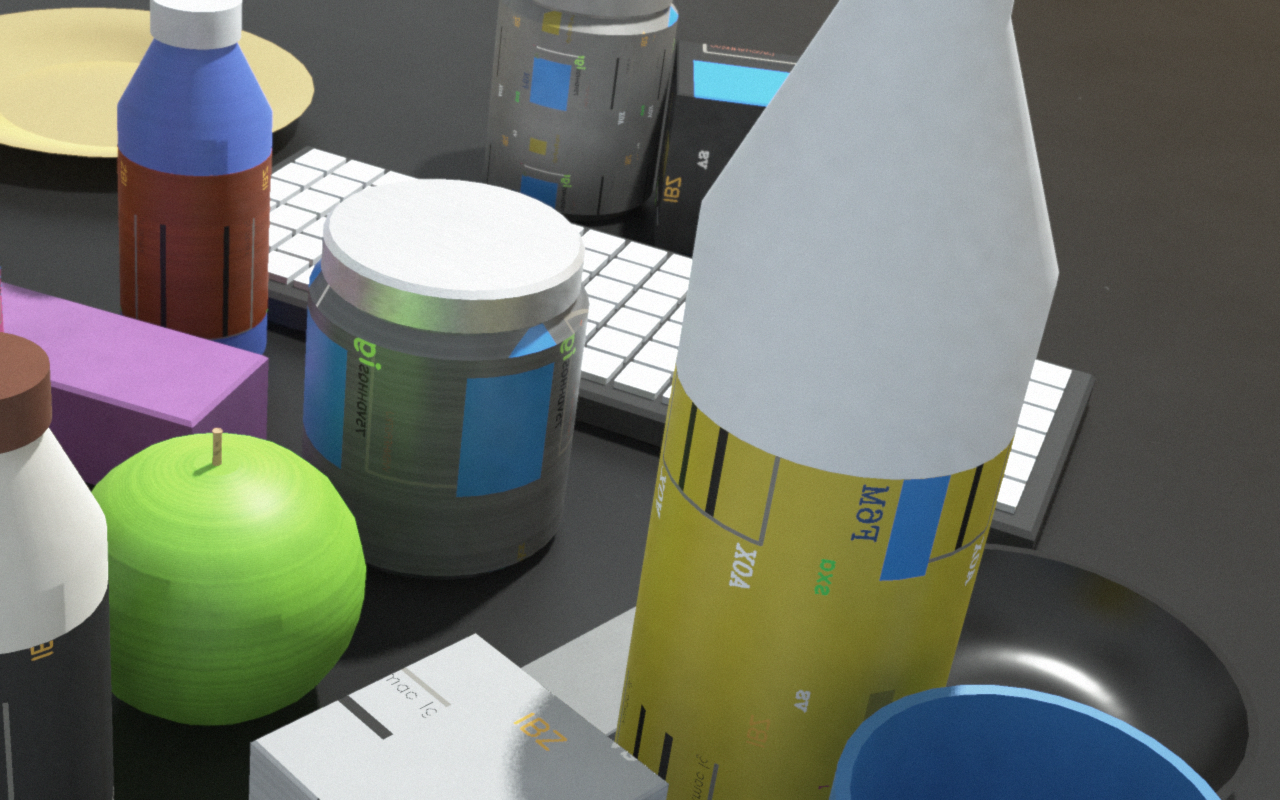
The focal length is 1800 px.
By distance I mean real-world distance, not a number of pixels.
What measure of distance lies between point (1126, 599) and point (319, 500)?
253 mm

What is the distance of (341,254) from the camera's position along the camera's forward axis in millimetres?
524

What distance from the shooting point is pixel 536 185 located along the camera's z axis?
79.2 centimetres

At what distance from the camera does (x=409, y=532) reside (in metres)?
0.55

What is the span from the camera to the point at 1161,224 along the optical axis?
88.9cm

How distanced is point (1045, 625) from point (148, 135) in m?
0.34

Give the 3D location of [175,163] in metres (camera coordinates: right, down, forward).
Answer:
(-0.156, -0.080, 0.607)

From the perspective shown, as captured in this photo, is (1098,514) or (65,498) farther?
(1098,514)

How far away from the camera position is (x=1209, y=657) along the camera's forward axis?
53.9 centimetres

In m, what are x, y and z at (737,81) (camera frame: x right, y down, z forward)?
(0.042, -0.136, 0.772)

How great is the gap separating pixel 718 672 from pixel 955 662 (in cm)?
17.9

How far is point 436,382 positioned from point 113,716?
128 mm

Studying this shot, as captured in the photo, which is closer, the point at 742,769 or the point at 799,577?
the point at 799,577

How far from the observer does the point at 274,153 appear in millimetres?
825

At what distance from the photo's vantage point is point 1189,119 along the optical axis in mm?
1027

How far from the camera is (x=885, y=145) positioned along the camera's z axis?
1.125 ft

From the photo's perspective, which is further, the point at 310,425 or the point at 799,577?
the point at 310,425
